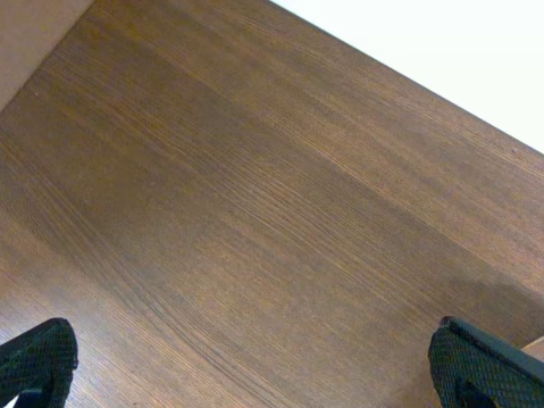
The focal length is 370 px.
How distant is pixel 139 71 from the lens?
1.589 ft

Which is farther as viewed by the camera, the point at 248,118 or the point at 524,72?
the point at 248,118

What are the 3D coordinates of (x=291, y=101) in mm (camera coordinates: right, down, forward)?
(24, -129, 469)

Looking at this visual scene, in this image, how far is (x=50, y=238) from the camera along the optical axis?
0.441 meters

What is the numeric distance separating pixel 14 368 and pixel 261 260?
362mm

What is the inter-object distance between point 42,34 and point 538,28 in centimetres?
55.9

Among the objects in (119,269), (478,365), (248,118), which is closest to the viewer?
(478,365)

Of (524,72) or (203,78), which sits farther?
(203,78)

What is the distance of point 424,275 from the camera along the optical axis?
1.376 feet

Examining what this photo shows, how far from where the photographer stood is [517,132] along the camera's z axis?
445mm

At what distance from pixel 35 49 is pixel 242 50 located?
0.274 metres

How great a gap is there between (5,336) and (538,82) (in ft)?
2.119

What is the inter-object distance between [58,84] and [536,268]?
0.631 m

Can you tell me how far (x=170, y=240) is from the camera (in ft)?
1.431

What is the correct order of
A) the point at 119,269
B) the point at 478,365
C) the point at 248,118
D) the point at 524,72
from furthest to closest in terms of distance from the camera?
the point at 248,118
the point at 119,269
the point at 524,72
the point at 478,365

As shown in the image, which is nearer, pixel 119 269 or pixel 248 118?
pixel 119 269

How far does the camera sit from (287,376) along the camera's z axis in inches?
15.80

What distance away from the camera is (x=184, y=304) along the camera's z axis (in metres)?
0.420

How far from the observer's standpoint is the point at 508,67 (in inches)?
14.93

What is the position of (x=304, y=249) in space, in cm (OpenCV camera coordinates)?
(3.8, 5.3, 42.9)

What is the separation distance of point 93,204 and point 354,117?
1.119 feet

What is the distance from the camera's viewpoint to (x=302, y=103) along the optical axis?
0.467 metres

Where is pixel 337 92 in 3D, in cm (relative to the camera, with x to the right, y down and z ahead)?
(8.3, -14.1, 46.9)
